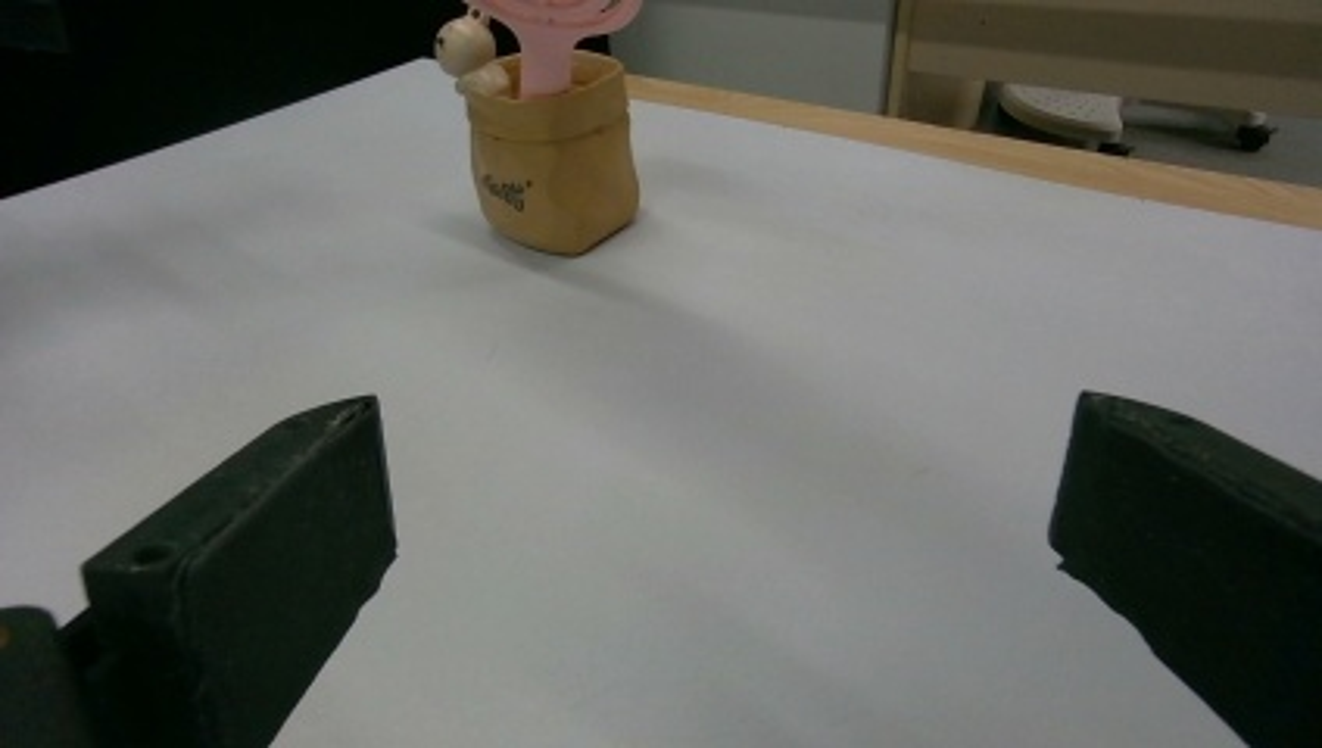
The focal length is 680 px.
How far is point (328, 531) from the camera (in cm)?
7.3
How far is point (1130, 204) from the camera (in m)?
0.32
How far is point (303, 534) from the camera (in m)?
0.07
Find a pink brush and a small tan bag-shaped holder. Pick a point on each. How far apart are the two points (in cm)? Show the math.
Pink brush: pixel (553, 35), depth ≈ 26.7 cm
Small tan bag-shaped holder: pixel (553, 154), depth ≈ 30.1 cm
Difference in the image plane ≈ 3.6 cm
Depth difference = 30.1 − 26.7 = 3.4 cm
Total distance = √(difference in the image plane² + depth difference²) = √(3.6² + 3.4²) = 5.0 cm
